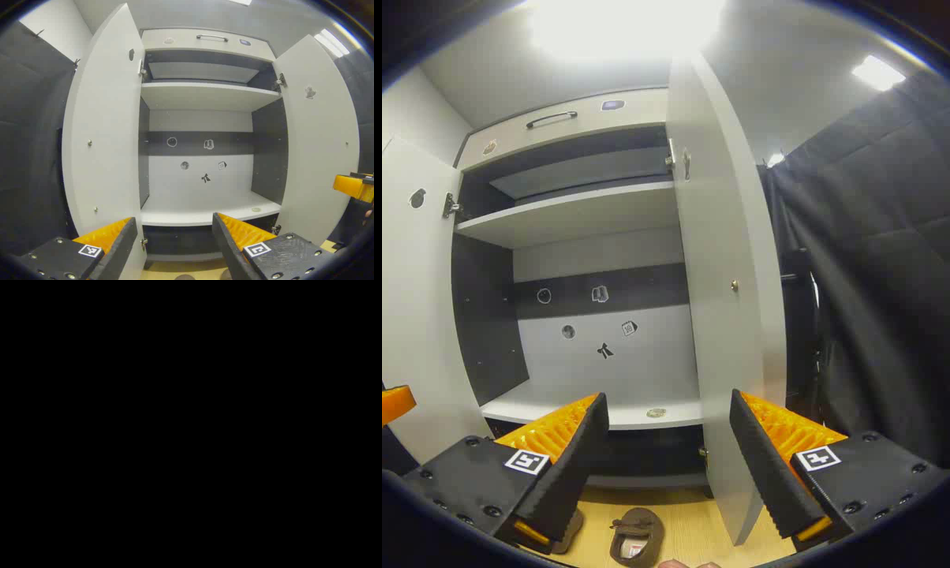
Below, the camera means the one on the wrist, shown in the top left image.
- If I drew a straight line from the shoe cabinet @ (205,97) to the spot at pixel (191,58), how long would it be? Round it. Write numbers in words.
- Twenty centimetres.
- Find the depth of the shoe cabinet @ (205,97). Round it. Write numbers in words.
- Fifty-one centimetres.
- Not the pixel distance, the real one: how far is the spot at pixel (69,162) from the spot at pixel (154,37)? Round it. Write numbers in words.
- Fifty-eight centimetres.
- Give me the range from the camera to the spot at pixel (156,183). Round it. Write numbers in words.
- Fifty-seven centimetres.
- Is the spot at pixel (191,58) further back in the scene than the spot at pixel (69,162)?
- Yep.
